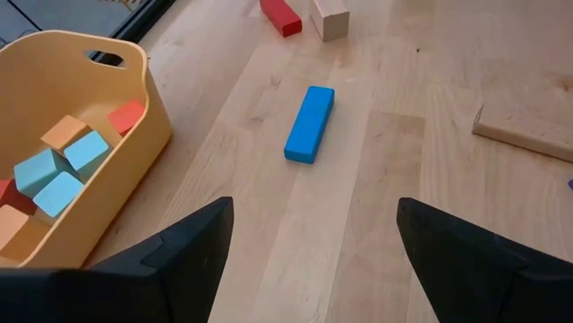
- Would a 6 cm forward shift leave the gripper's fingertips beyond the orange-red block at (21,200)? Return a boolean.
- false
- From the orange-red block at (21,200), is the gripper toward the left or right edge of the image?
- right
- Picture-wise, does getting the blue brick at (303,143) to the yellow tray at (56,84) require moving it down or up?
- up
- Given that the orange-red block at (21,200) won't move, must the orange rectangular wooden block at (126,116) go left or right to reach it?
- left
